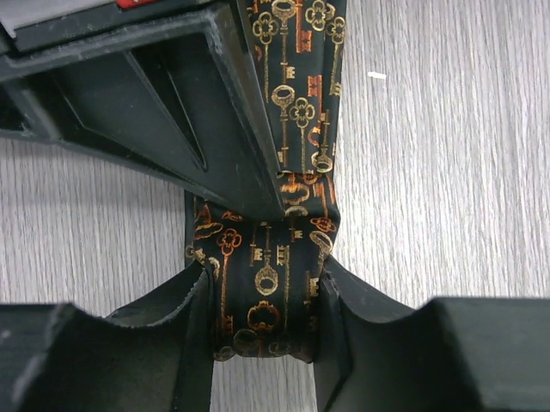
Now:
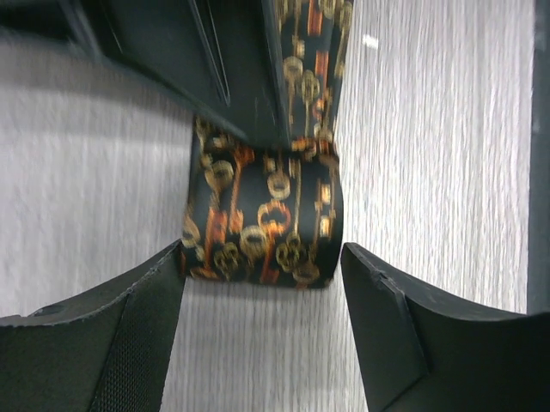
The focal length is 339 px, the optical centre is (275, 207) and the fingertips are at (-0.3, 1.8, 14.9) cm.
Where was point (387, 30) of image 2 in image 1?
[394, 58]
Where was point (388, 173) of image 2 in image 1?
[413, 217]
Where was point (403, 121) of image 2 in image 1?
[423, 158]
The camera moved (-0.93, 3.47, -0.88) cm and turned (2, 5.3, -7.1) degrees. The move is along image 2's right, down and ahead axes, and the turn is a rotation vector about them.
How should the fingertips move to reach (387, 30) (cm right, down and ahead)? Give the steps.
Match in image 1: (394, 58)
Lens distortion: small
Corrected for the turn = (394, 58) rotated by (-2, -5.3, 7.1) degrees = (374, 89)
Shift in y = 89 - 30 = 59 px
Pixels from centre = 89 - 207 = -118 px
Depth = (focal length * move down - pixels from centre * move ahead) / shift = (339 * 3.47 - (-118) * (-0.88)) / 59 = (1176.33 - 103.84) / 59 = 1072.49 / 59 = 18.2 cm
Right of the camera: about 6.1 cm
Down from the camera: about -9.6 cm
Offset = (right, down, depth) - fingertips = (6.1, -9.6, 18.2) - (-0.3, 1.8, 14.9) = (6.4, -11.4, 3.3) cm
Between the fingers? no
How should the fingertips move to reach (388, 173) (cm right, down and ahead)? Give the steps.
Match in image 1: (413, 217)
Lens distortion: small
Corrected for the turn = (413, 217) rotated by (-2, -5.3, 7.1) degrees = (375, 243)
Shift in y = 243 - 173 = 70 px
Pixels from centre = 243 - 207 = 36 px
Depth = (focal length * move down - pixels from centre * move ahead) / shift = (339 * 3.47 - 36 * (-0.88)) / 70 = (1176.33 - (-31.68)) / 70 = 1208.01 / 70 = 17.3 cm
Right of the camera = (x - centre x) * depth / focal length = (388 - 275) * 17.3 / 339 = 5.8 cm
Down from the camera = (y - centre y) * depth / focal length = (173 - 207) * 17.3 / 339 = -1.7 cm
Offset = (right, down, depth) - fingertips = (5.8, -1.7, 17.3) - (-0.3, 1.8, 14.9) = (6.1, -3.5, 2.4) cm
Between the fingers? no
